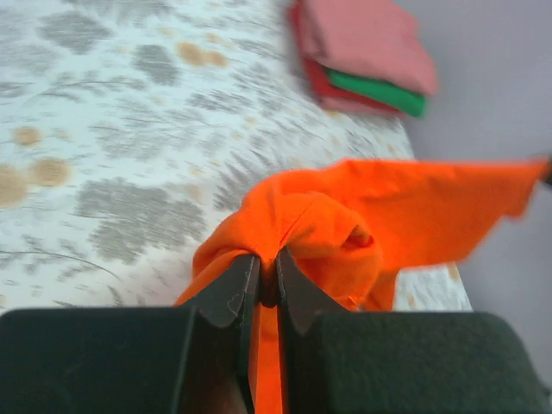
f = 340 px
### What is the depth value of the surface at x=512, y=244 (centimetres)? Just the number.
64.7

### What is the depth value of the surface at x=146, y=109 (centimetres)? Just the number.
38.1

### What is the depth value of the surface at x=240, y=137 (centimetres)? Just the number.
45.1

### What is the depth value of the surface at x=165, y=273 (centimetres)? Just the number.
33.5

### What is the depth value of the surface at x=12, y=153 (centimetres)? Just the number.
29.0

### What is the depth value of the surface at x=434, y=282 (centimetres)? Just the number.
61.7

